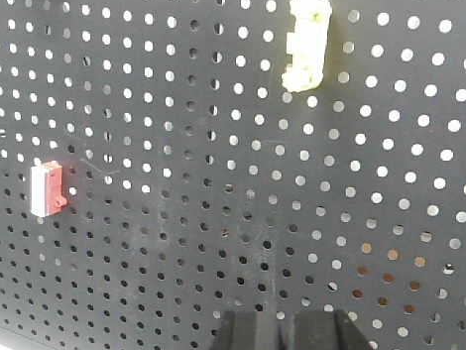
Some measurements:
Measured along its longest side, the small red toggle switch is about 4.0 cm.
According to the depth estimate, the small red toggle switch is 36.2 cm from the camera.
